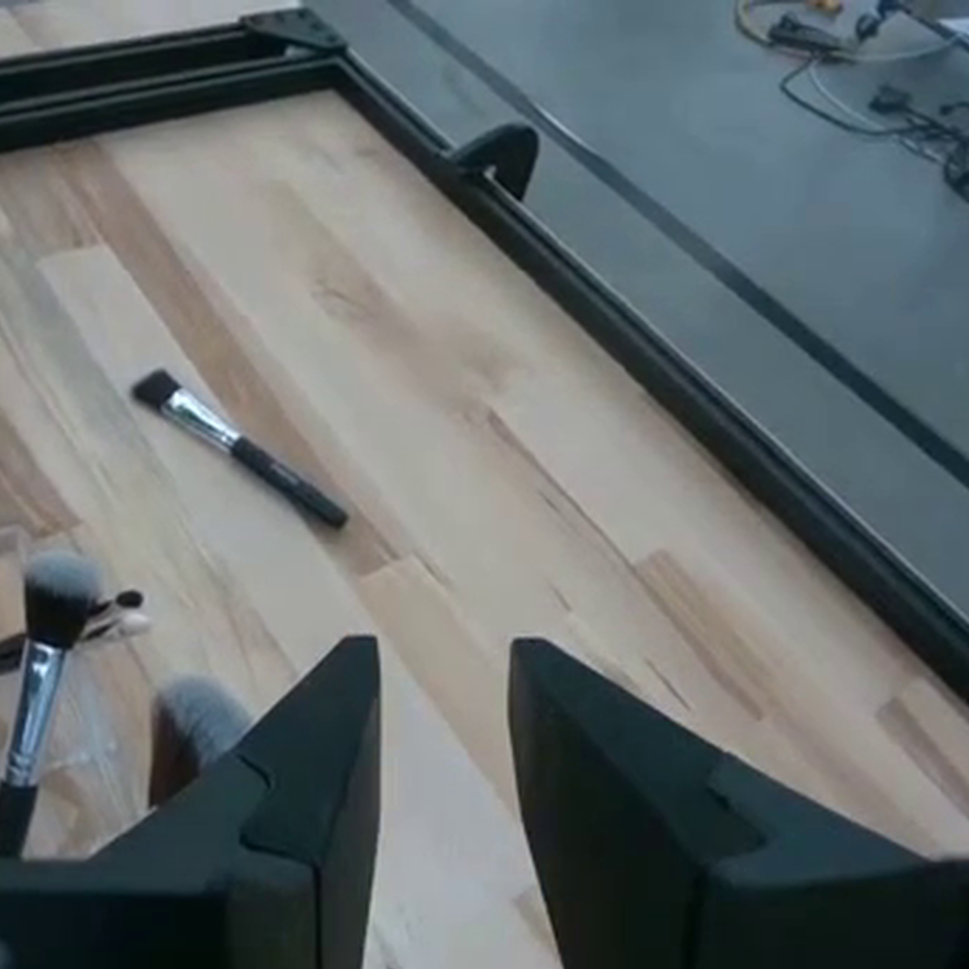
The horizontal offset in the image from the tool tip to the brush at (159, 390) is 110 mm to the left.
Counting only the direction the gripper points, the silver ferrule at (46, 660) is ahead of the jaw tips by 132 mm.
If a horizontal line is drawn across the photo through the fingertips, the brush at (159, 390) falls above it.
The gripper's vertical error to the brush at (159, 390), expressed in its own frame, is 47 mm down.
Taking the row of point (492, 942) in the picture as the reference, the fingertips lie above it.
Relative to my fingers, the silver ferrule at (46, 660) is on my left.
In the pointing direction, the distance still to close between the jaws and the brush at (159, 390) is 350 mm.
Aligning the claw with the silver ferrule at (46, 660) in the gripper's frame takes 99 mm to the left and 74 mm down.
